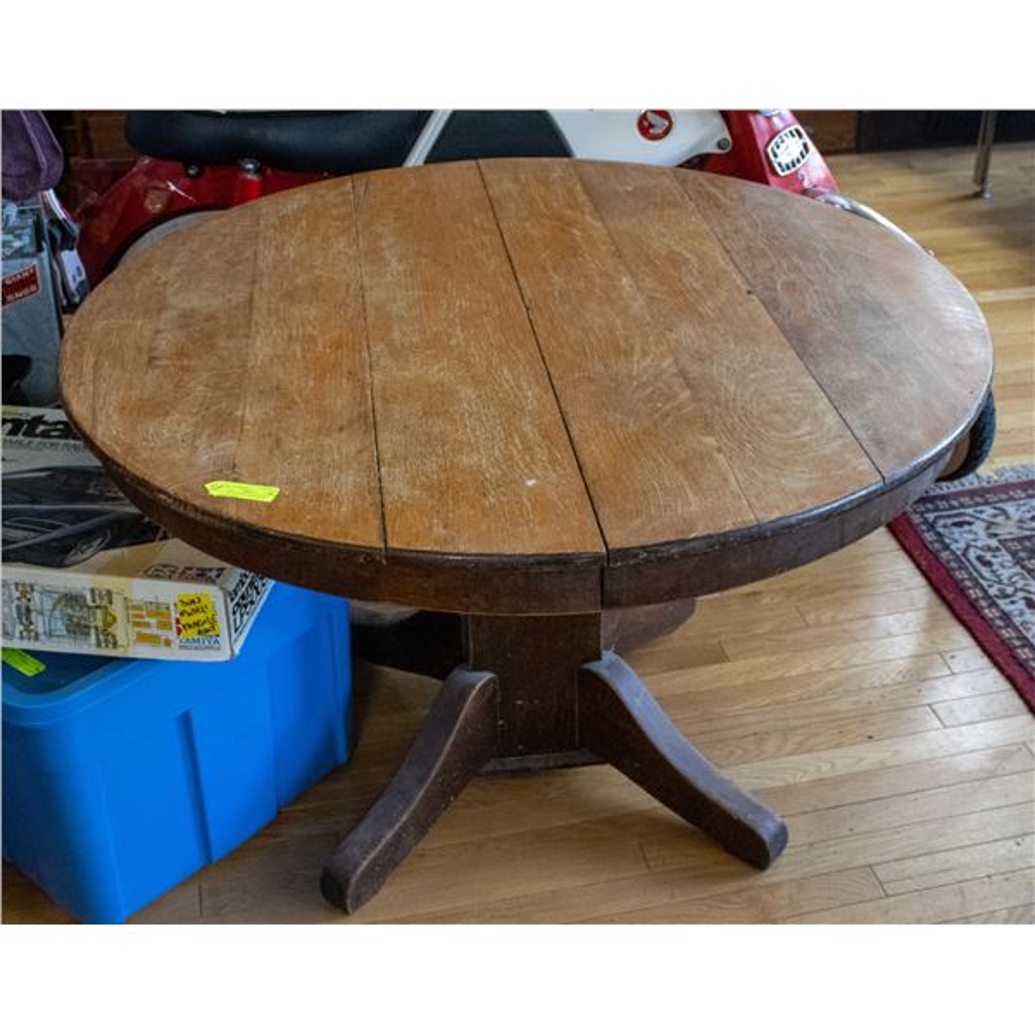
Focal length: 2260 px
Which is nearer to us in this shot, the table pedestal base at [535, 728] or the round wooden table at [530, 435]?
round wooden table

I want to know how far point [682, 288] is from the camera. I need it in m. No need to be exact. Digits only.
2.8

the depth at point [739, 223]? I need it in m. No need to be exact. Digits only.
3.0

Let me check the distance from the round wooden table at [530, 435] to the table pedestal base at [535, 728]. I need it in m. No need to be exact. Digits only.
0.6

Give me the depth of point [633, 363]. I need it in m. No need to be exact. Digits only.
2.6

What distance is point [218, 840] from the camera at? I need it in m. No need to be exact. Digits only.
3.0

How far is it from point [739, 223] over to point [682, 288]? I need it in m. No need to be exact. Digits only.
0.2

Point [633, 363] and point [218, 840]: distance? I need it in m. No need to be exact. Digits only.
0.9

